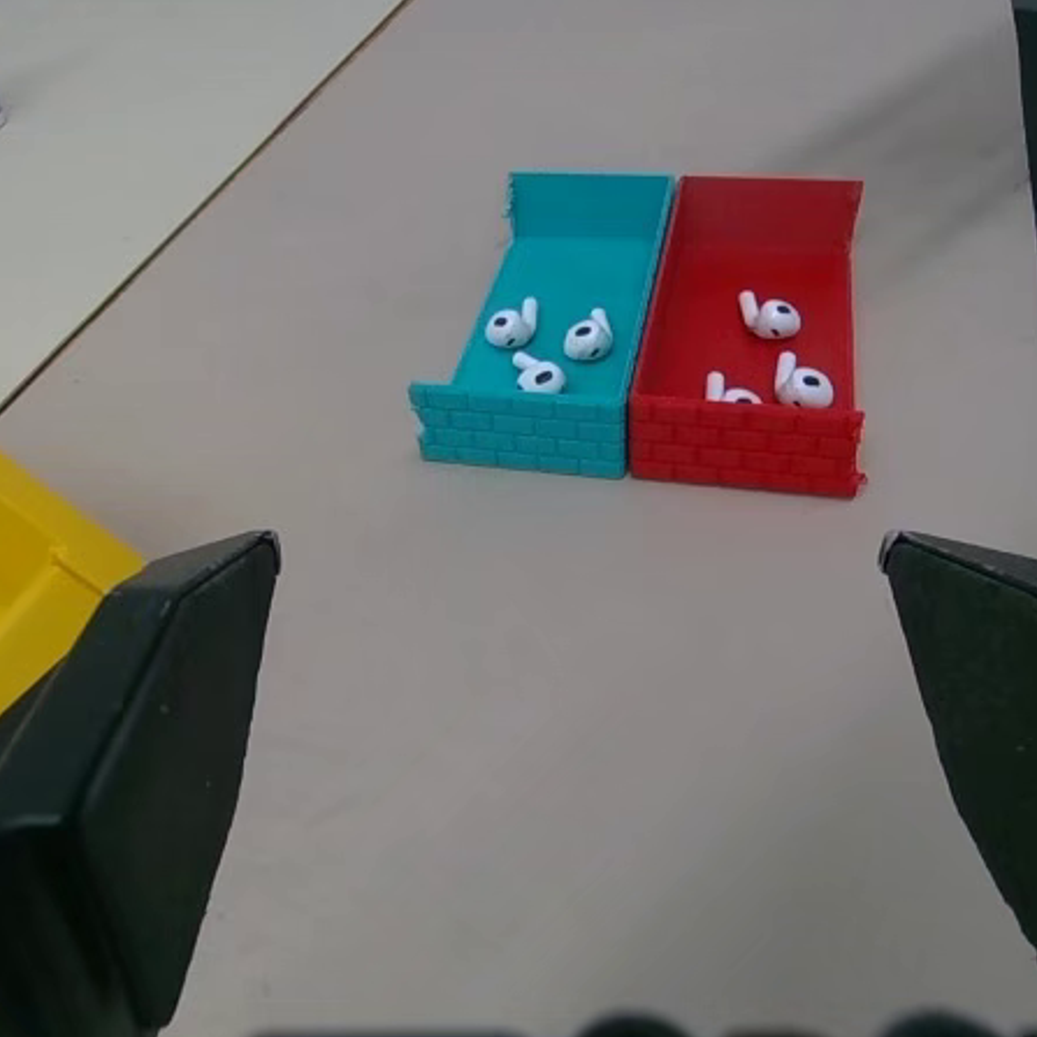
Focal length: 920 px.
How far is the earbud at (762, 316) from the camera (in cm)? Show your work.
Physical size ≈ 2.2 cm
Endpoints: (741, 310), (799, 327)
Apparent size = √((799 − 741)² + (327 − 310)²) = 60 px
Depth = focal length × physical size / apparent size = 920 × 2.2 / 60 = 33.7 cm
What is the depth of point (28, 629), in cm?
23.5
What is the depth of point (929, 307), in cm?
35.2
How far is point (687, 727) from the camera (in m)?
0.243
